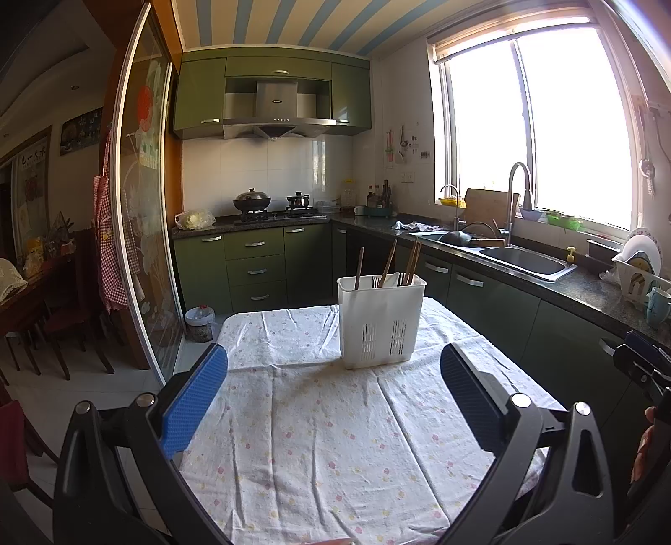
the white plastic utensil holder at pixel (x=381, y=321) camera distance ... 0.418 metres
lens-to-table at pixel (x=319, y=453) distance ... 0.275 metres
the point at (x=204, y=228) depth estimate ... 1.762 metres
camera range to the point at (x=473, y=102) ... 1.277 metres
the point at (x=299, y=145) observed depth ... 2.327 metres
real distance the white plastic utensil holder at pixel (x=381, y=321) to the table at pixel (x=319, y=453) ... 0.231 metres
